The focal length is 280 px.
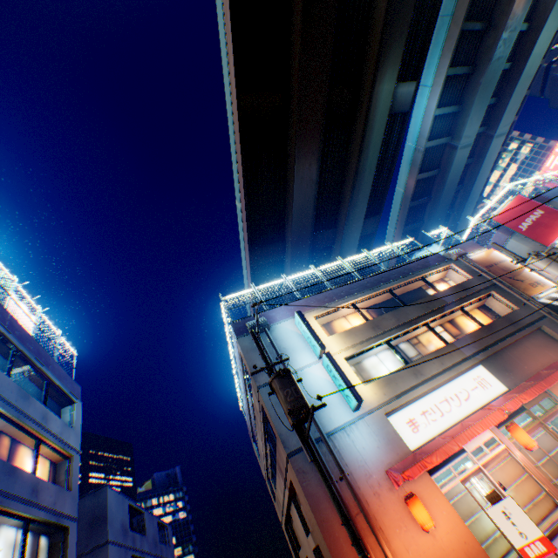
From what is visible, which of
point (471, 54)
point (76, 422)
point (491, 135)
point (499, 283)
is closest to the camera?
point (76, 422)

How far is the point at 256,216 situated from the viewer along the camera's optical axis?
27516 mm

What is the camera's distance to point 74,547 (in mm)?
12047

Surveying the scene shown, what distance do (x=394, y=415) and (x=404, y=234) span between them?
3161 cm

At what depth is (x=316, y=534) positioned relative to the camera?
9898mm

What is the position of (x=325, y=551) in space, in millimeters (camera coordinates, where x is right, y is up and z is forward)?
(1537, -8980, 9195)

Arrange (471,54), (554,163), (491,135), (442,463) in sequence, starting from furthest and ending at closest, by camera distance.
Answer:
(554,163), (491,135), (471,54), (442,463)

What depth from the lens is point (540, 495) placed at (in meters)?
10.9

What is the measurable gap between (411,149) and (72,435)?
3784 centimetres

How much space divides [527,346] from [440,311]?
437 centimetres

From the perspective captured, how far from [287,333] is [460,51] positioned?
2961cm

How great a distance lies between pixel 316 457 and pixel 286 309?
8.55 m

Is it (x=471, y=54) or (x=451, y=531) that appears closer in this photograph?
(x=451, y=531)

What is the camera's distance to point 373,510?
30.9ft

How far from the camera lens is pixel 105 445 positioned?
224 ft

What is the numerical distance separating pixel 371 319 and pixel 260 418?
8.10 metres

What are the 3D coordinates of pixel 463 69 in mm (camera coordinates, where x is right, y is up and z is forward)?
(16926, 19247, 25609)

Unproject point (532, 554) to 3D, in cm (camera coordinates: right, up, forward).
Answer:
(640, -697, 705)

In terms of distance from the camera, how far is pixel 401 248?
40.0 meters

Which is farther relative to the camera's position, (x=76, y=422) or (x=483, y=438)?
(x=76, y=422)

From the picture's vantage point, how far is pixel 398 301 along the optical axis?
715 inches

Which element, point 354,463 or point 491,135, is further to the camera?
point 491,135

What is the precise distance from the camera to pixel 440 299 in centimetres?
1683
